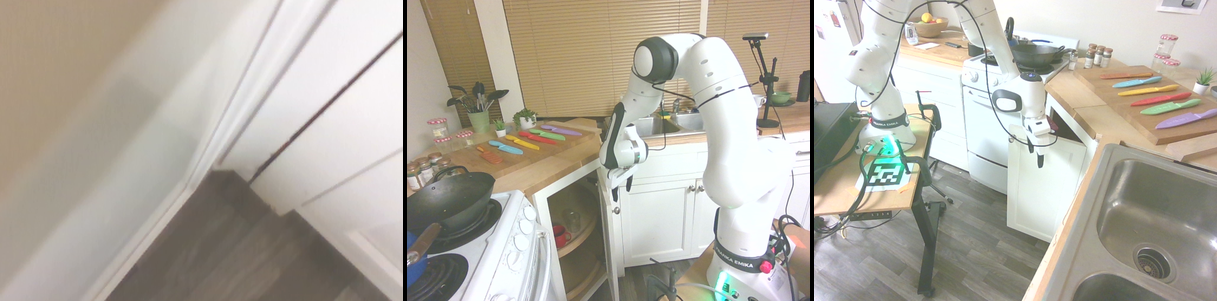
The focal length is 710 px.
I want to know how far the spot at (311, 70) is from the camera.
The camera is 20.0 inches from the spot at (311, 70).

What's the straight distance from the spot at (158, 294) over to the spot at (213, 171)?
Just about 6.6 inches.

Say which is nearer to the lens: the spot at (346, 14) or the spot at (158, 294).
The spot at (346, 14).

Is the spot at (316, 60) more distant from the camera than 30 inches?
No

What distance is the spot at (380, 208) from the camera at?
Maybe 26.2 inches.

